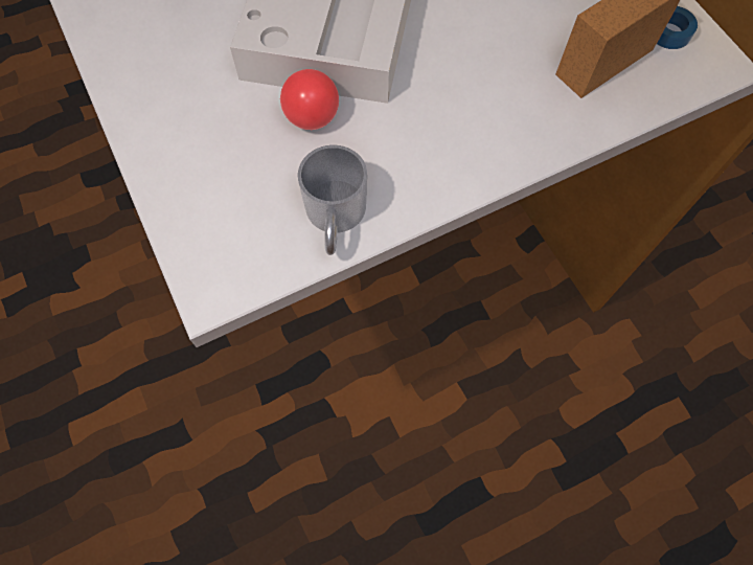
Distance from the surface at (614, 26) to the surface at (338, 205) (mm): 360 millimetres
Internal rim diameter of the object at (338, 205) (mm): 64 millimetres
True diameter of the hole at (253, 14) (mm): 16 millimetres
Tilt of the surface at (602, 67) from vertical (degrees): 0°
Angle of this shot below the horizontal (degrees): 67°
